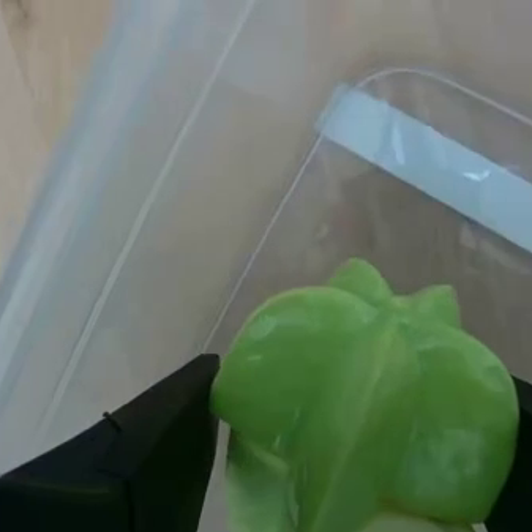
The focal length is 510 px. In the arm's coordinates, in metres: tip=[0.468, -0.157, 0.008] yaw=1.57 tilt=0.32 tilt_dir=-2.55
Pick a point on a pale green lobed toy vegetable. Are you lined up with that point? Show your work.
Pale green lobed toy vegetable: at (365, 400)
Spot straight below the gripper: (330, 374)
Offset right in the picture ≈ 0.008 m
Offset up in the picture ≈ 0.004 m
Picture right, in the arm's axes = (cos(yaw), sin(yaw)) = (cos(1.57), sin(1.57)) = (0.001, 1.000)
Picture up, in the arm's axes = (-sin(yaw), cos(yaw)) = (-1.000, 0.001)
Move = offset right × picture right + offset up × picture up = 0.008 × (0.001, 1.000) + 0.004 × (-1.000, 0.001) = (-0.004, 0.008) m
Target = tip + move = (0.468, -0.157) + (-0.004, 0.008) = (0.464, -0.149) m
Distance to move = √((-0.004)² + 0.008²) = 0.009 m
Lined up (within 0.02 m)? 0.009 < 0.02, so yes
